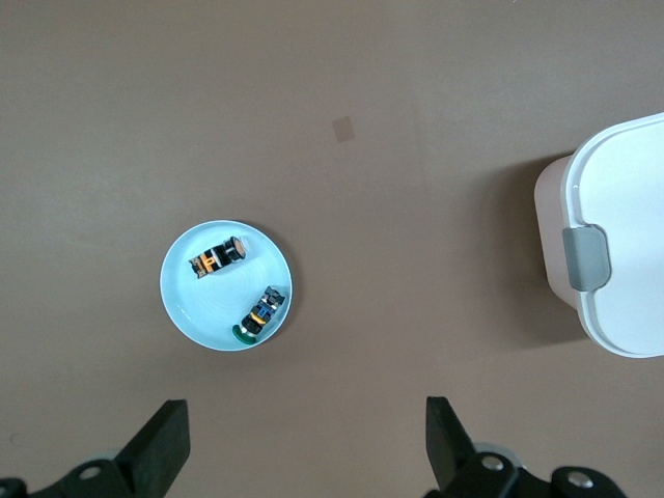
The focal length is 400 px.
Q: How far apart, point to point, are point (x=552, y=259) and point (x=621, y=449), in cm?
A: approx. 32.5 cm
Q: Is point (x=552, y=259) more remote from the camera than point (x=644, y=136)? True or false?
A: true
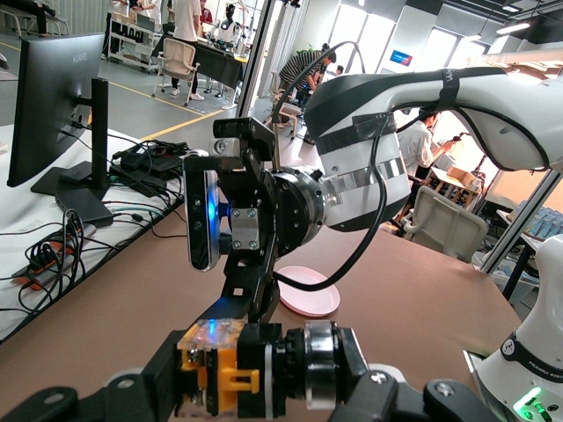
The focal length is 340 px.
Q: How far apart, point to point, are point (x=66, y=331) and point (x=405, y=287), in cm?
A: approx. 99.6 cm
Q: Is point (x=66, y=331) more remote from the camera than point (x=353, y=390)? True or false?
A: true
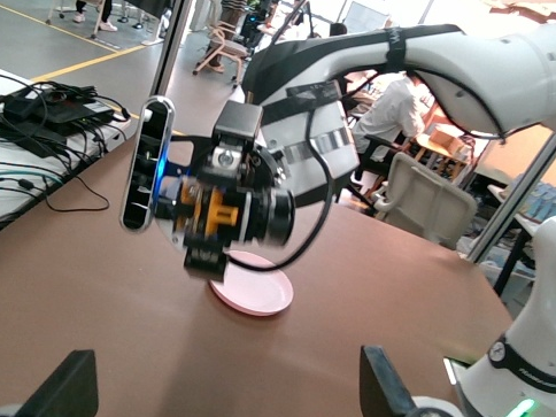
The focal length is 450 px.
Q: How far apart, point to point, are point (x=46, y=171) and point (x=456, y=362), in cm?
A: approx. 107.4 cm
Q: Is point (x=326, y=232) more remote from the camera than point (x=456, y=362)? True or false?
A: true
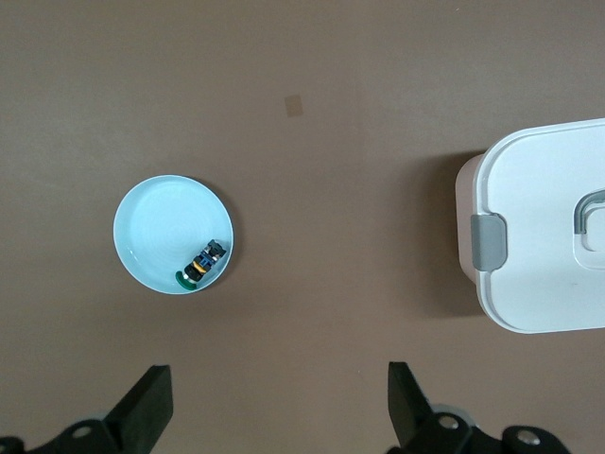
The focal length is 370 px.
Q: How far apart, point to point, are point (x=161, y=421) and point (x=578, y=312), in cm?
A: approx. 46.7 cm
Q: Is point (x=414, y=82) more remote from the camera than point (x=578, y=312)? True or false?
A: true
